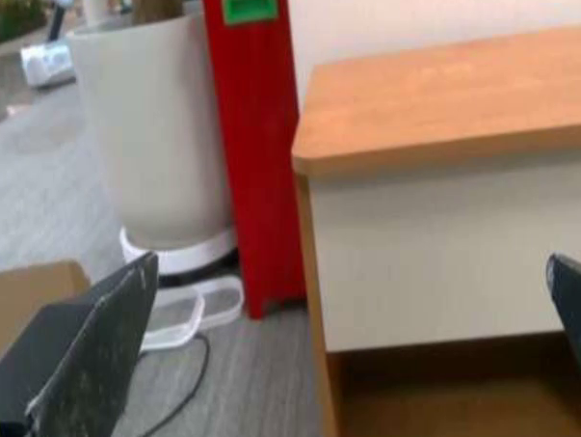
Please verify whether the lens is less than 0.29 m from the desk at (519, 102). Return a boolean.
=> False
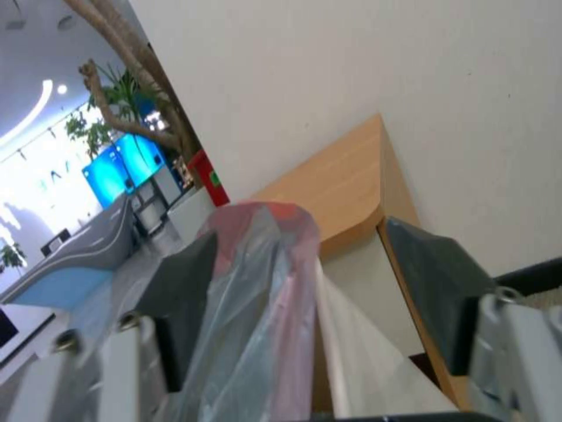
Please verify whether the lens is less than 1.3 m from the surface at (521, 251). Return a boolean.
=> True
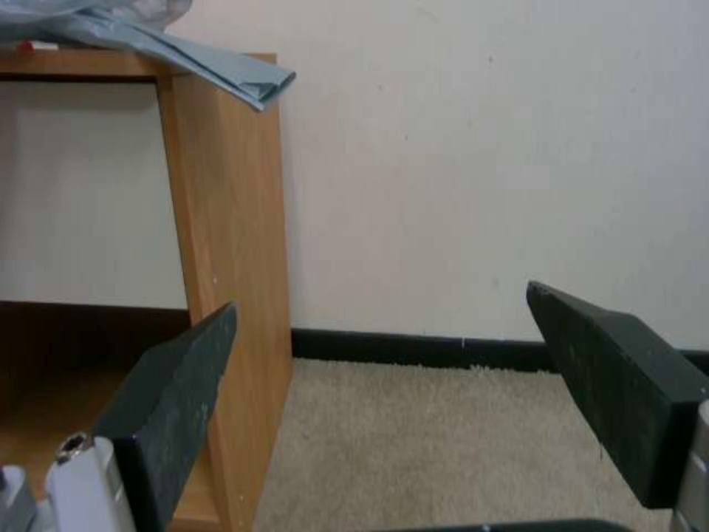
Please verify whether the lens is less than 0.24 m from the surface at (349, 473). Return a boolean.
=> False
